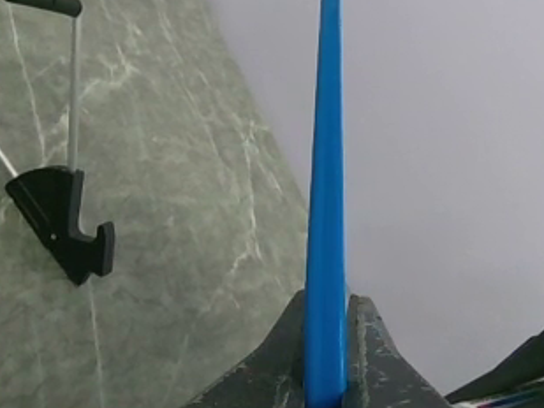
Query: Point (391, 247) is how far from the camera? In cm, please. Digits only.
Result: 81.4
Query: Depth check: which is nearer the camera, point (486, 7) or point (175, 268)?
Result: point (175, 268)
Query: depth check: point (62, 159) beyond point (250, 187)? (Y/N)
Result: N
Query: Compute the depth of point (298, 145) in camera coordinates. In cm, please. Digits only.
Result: 86.8
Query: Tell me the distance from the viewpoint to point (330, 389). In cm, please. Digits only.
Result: 9.2
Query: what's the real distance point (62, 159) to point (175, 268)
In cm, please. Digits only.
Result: 11.0
